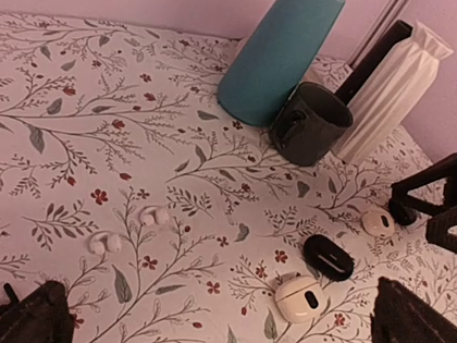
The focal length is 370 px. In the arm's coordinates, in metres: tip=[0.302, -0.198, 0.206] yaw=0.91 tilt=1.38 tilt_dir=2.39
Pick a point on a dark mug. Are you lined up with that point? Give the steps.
Dark mug: at (315, 118)
Going straight down, the gripper lands: below the image
Offset right in the image ≈ 0.181 m
Offset up in the image ≈ 0.317 m
Image right, in the arm's axes = (cos(yaw), sin(yaw)) = (cos(0.91), sin(0.91)) = (0.614, 0.790)
Image up, in the arm's axes = (-sin(yaw), cos(yaw)) = (-0.790, 0.614)
Move = offset right × image right + offset up × image up = 0.181 × (0.614, 0.790) + 0.317 × (-0.790, 0.614) = (-0.139, 0.338) m
Goal = tip + move = (0.302, -0.198) + (-0.139, 0.338) = (0.163, 0.140) m
Length of the move = √((-0.139)² + 0.338²) = 0.365 m
Lined up (within 0.02 m)? 0.365 ≥ 0.02, so no
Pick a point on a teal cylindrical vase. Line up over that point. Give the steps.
Teal cylindrical vase: at (275, 57)
Going straight down, the gripper lands: below the image
Offset right in the image ≈ 0.112 m
Offset up in the image ≈ 0.367 m
Image right, in the arm's axes = (cos(yaw), sin(yaw)) = (cos(0.91), sin(0.91)) = (0.614, 0.790)
Image up, in the arm's axes = (-sin(yaw), cos(yaw)) = (-0.790, 0.614)
Move = offset right × image right + offset up × image up = 0.112 × (0.614, 0.790) + 0.367 × (-0.790, 0.614) = (-0.221, 0.314) m
Goal = tip + move = (0.302, -0.198) + (-0.221, 0.314) = (0.081, 0.116) m
Length of the move = √((-0.221)² + 0.314²) = 0.384 m
Lined up before the move (within 0.02 m)? 0.384 ≥ 0.02, so no
